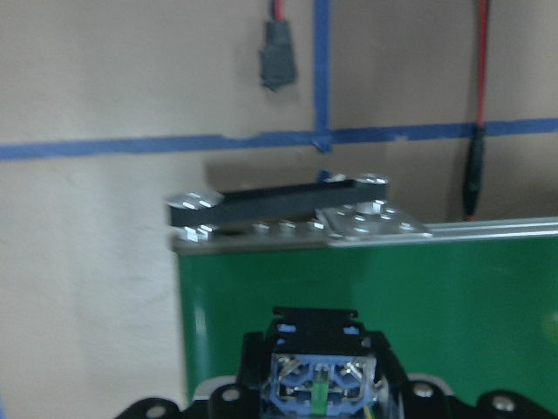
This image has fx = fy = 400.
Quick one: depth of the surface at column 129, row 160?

Somewhere near 25.4 centimeters.

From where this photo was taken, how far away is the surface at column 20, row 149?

I'd say 24.6 centimeters.

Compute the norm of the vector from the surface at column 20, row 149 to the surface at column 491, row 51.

Just about 30.0 centimeters.

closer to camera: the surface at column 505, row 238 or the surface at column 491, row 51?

The surface at column 505, row 238 is nearer the lens.

